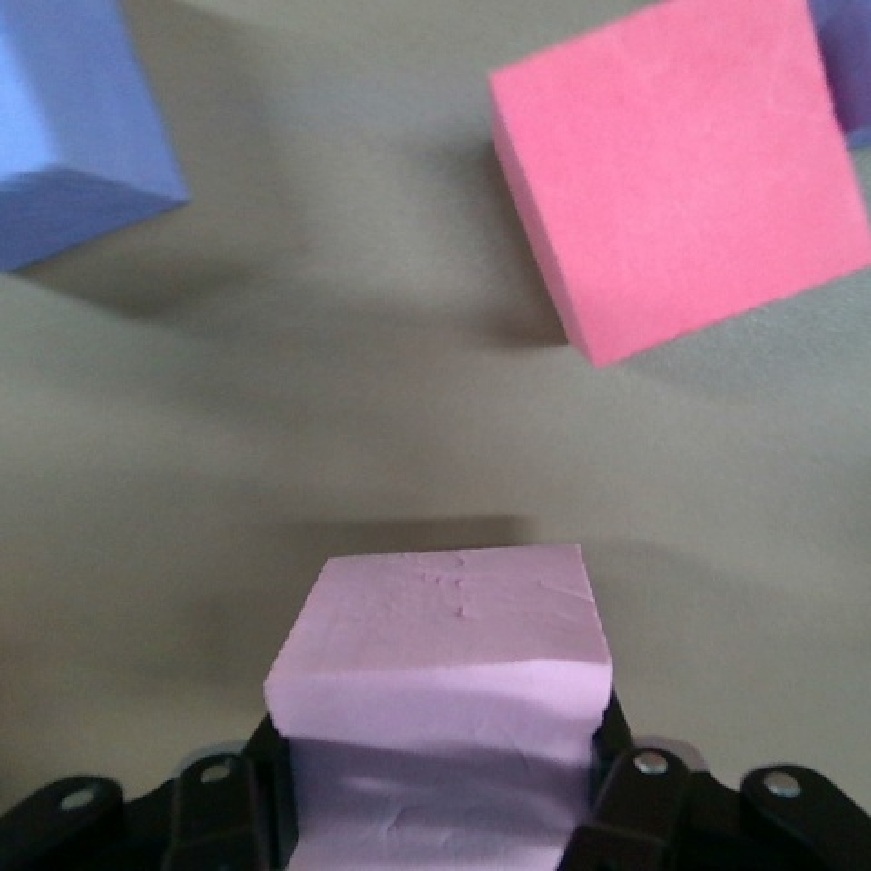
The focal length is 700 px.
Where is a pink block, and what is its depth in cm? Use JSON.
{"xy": [440, 685], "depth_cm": 12.3}
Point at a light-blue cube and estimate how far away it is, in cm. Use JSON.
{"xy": [40, 140], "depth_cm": 13.6}
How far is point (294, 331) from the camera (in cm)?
19.6
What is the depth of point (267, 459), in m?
0.203
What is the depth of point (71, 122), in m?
0.148
